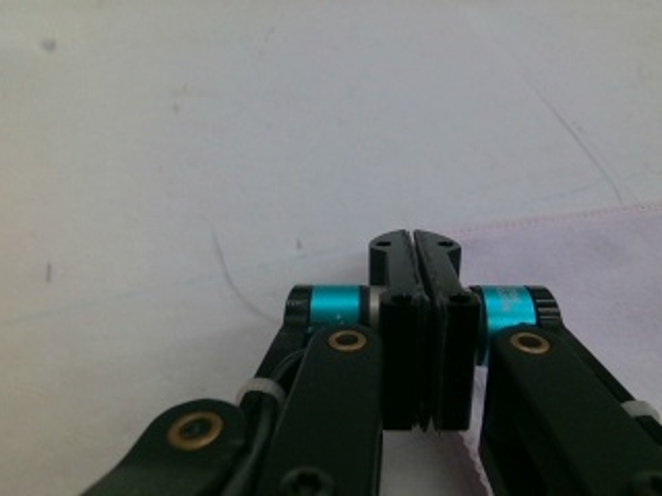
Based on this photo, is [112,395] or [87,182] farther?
[87,182]

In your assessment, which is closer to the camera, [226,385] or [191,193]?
[226,385]

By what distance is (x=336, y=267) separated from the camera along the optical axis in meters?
0.132

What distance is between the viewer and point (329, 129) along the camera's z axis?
16.5 cm

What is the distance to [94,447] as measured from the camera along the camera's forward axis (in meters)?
0.101

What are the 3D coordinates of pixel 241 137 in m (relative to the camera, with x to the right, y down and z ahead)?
(-0.031, -0.038, 0.158)

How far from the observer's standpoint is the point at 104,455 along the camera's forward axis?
10.0cm

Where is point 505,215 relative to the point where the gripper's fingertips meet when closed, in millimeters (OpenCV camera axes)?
(41, -18, 37)

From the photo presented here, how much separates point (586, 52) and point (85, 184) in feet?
0.754

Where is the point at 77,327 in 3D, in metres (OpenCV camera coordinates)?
(-0.062, 0.020, 0.115)

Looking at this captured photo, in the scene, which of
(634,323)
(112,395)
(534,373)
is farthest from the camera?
(634,323)

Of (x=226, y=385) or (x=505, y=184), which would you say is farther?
(x=505, y=184)

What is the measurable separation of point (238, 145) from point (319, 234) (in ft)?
0.148

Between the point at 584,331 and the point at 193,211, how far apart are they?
0.122 meters

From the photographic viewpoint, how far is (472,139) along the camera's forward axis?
0.556 feet

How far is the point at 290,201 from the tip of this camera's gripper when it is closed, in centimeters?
5.0

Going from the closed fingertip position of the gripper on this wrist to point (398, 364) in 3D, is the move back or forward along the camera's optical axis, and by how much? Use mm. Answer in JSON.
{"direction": "back", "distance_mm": 33}

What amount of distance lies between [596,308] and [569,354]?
8.0cm

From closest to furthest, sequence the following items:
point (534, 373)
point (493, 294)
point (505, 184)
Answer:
point (534, 373)
point (493, 294)
point (505, 184)

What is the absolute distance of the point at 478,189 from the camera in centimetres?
15.5

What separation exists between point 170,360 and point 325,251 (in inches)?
2.01

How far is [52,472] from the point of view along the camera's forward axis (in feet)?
0.320

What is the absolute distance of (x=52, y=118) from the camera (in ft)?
0.506

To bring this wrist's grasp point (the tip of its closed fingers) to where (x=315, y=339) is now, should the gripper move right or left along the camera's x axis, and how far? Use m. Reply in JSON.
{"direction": "left", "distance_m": 0.021}

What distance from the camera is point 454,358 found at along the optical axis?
76 mm

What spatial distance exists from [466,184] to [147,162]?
4.19 inches

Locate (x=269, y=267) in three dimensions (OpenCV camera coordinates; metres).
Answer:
(-0.017, 0.006, 0.130)
